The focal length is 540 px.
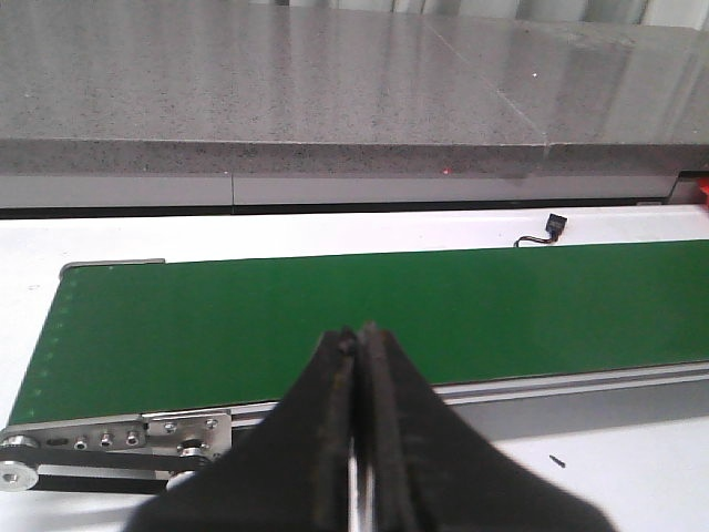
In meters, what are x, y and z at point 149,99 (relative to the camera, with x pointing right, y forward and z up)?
(-0.245, 0.648, 0.168)

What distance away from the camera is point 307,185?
2.099 feet

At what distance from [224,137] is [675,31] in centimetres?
114.8

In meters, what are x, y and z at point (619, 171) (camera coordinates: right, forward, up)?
(0.339, 0.702, 0.090)

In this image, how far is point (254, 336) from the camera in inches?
15.52

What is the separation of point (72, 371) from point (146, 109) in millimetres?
362

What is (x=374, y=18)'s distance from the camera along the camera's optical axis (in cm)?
108.1

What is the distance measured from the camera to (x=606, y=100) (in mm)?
804

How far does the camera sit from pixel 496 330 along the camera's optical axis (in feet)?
1.377

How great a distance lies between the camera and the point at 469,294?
0.451 meters

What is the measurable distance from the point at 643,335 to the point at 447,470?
0.423 meters

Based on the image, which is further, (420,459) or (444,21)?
(444,21)

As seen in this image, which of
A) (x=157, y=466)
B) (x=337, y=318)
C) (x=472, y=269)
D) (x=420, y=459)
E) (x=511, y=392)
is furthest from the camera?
(x=472, y=269)

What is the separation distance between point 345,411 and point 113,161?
1.843ft

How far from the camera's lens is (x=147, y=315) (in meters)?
0.402

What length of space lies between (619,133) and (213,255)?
1.735 feet

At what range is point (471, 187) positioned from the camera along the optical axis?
0.684 meters

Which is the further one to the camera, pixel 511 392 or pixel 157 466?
pixel 511 392

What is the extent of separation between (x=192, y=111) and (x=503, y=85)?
0.457 meters

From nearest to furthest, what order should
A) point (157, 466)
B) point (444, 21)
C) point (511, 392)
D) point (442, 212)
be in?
point (157, 466) → point (511, 392) → point (442, 212) → point (444, 21)

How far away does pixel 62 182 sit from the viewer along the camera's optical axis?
583 mm

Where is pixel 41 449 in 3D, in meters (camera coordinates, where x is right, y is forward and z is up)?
(-0.177, 0.309, -0.117)

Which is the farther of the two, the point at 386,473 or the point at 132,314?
the point at 132,314
